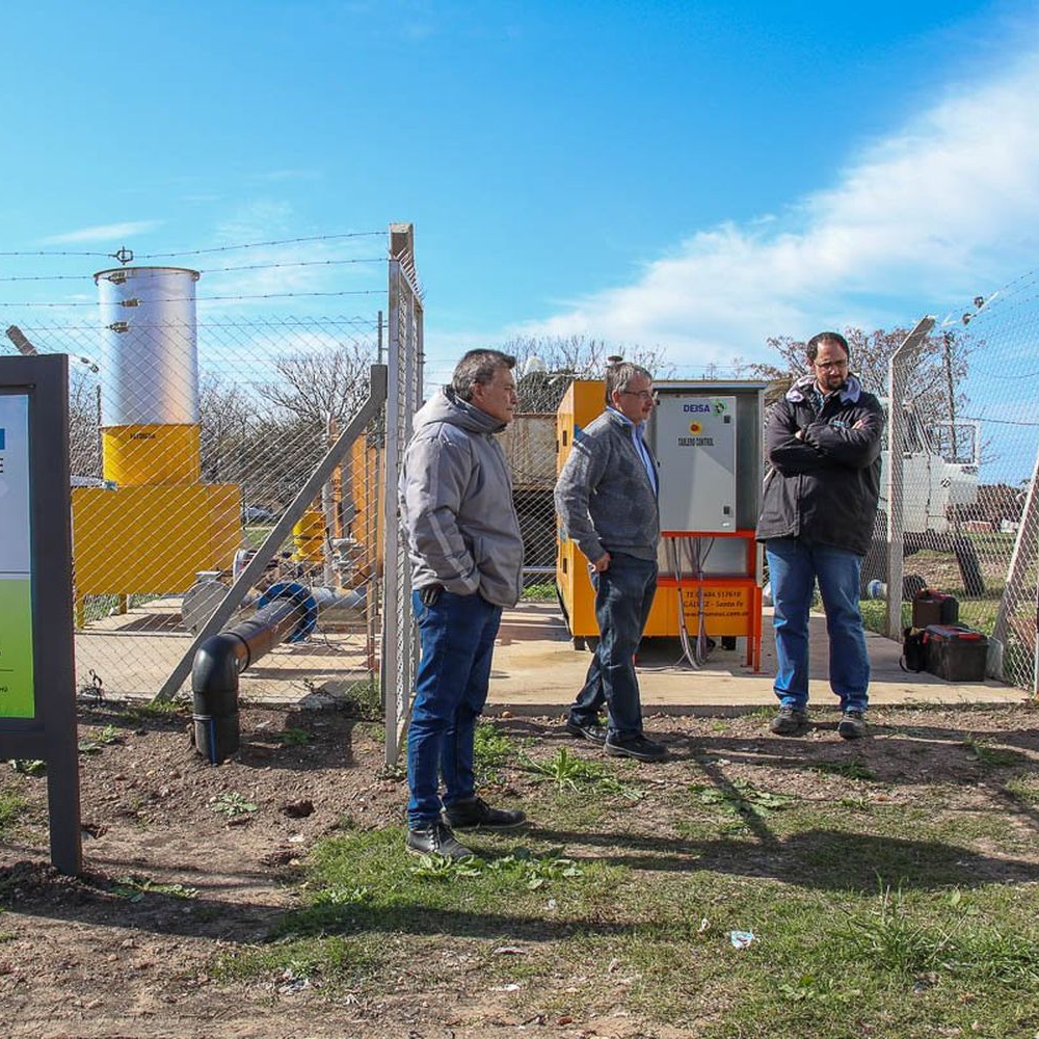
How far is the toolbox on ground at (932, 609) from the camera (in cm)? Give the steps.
Endpoints: (911, 609), (959, 609)
Real size: about 33.7 cm
Apparent size = 959 - 911 = 48 px
Focal length: about 1100 px
Distance = focal length * real size / apparent size = 1100 * 33.7 / 48 = 772.3 cm
